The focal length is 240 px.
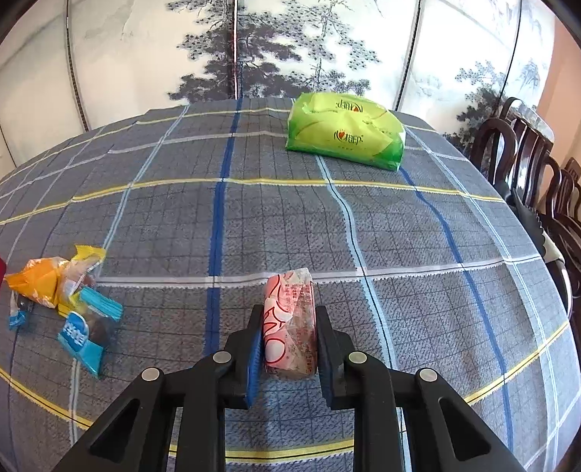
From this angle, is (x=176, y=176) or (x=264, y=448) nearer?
(x=264, y=448)

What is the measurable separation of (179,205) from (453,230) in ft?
0.877

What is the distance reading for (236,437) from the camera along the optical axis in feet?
0.282

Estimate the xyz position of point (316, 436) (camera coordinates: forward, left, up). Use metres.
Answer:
(0.089, -0.014, -0.103)

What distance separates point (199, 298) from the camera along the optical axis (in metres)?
0.139

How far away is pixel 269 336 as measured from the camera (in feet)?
0.313

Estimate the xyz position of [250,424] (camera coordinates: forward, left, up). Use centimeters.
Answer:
(9.2, 2.1, -9.6)

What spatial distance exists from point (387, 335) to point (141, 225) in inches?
8.24

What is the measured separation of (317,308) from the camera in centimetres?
10.8

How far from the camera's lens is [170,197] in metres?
0.200

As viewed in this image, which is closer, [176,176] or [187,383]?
[187,383]

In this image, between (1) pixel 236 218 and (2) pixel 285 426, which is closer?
(2) pixel 285 426

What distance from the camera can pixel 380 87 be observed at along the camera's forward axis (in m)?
0.570

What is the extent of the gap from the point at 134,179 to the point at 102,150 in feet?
0.537

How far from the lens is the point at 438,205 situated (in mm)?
225

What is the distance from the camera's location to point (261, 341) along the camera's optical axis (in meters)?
0.096

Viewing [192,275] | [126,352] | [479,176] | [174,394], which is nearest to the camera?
[174,394]

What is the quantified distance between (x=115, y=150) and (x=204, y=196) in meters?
0.226

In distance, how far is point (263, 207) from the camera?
7.73 inches

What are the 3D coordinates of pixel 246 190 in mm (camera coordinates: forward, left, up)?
(210, 40, 42)

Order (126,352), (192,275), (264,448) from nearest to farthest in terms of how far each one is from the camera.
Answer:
(264,448)
(126,352)
(192,275)

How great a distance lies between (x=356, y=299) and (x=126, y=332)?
154 millimetres

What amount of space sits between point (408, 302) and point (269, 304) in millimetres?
103
